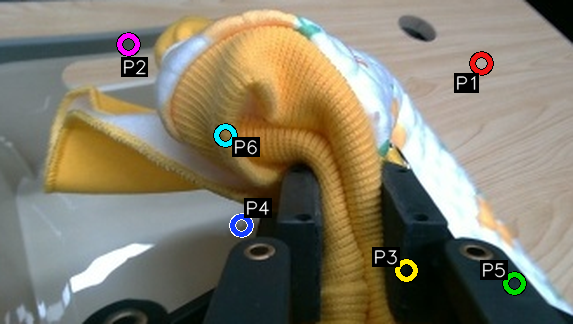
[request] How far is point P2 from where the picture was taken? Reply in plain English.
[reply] Point P2 has a depth from the camera of 8.2 inches.
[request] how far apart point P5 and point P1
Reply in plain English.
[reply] A straight line from point P5 to point P1 would be 17.4 inches long.
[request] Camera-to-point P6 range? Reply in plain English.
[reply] From the viewpoint of this photo, point P6 is 3.5 inches away.
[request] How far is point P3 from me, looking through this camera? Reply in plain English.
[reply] Point P3 lies at roughly 2.9 inches from the camera.
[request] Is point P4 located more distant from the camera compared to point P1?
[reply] no
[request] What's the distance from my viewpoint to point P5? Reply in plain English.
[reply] In camera coordinates, point P5 has a depth of 2.3 inches.
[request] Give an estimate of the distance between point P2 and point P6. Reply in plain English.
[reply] Between point P2 and point P6, the distance is 5.9 inches.
